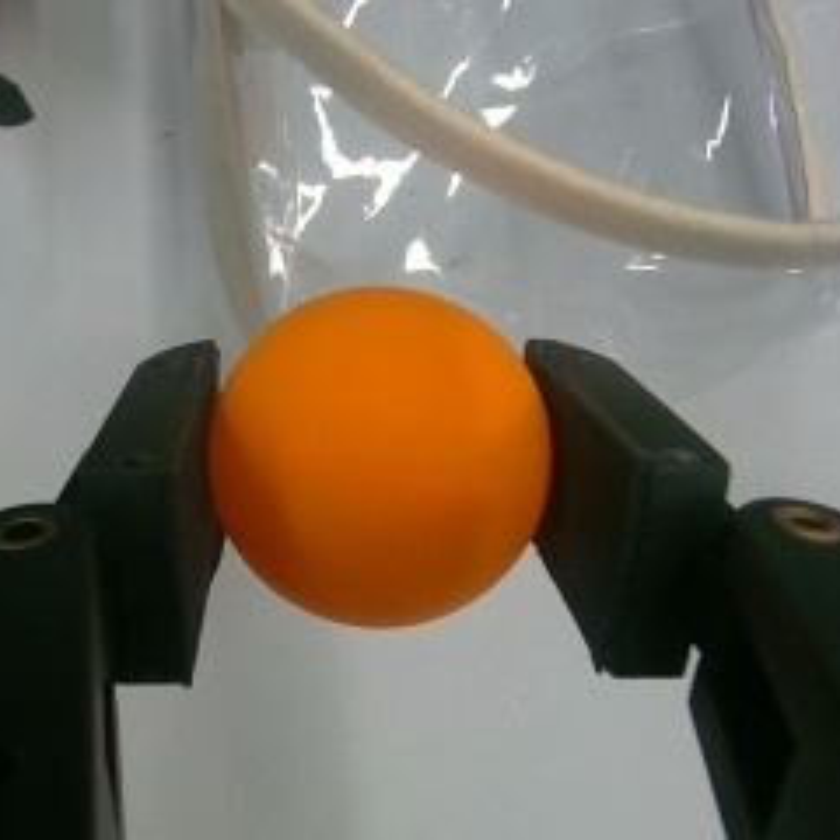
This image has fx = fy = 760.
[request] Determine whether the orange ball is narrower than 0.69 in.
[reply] no
